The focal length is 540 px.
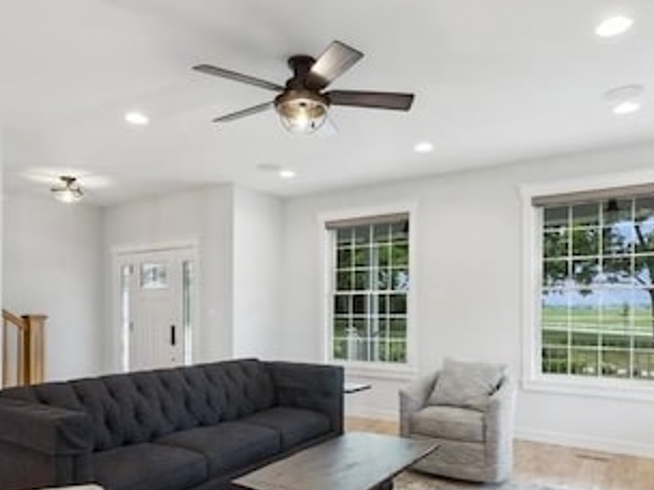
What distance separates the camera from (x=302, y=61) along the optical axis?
301cm

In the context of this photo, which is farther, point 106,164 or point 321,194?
point 321,194

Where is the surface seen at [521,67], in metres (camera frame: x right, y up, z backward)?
(1.11, 0.97, -3.28)

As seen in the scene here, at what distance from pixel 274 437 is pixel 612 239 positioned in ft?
10.9

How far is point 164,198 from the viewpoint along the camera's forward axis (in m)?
6.65

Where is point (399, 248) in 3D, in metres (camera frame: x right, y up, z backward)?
(0.77, -0.08, -5.88)

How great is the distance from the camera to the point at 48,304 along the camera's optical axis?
6.67m

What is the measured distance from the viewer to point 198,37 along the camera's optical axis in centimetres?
292

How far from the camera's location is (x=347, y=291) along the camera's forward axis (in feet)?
20.4

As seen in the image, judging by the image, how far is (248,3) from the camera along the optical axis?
8.55 feet

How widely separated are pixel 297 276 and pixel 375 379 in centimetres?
154

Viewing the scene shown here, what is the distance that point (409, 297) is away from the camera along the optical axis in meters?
5.64

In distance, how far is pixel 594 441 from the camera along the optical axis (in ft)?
14.6

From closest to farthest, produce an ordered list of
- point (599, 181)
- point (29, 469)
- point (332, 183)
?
1. point (29, 469)
2. point (599, 181)
3. point (332, 183)

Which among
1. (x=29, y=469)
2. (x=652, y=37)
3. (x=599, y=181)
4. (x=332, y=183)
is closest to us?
(x=29, y=469)

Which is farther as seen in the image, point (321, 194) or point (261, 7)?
point (321, 194)

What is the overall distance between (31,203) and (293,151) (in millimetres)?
3696

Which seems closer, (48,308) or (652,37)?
(652,37)

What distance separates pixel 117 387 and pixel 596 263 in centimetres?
396

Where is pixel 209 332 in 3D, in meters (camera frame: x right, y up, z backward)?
(-1.31, -1.01, -5.99)

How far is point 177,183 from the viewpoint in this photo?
6.08 meters

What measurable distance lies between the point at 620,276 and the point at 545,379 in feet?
3.56

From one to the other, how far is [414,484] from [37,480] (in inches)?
91.7
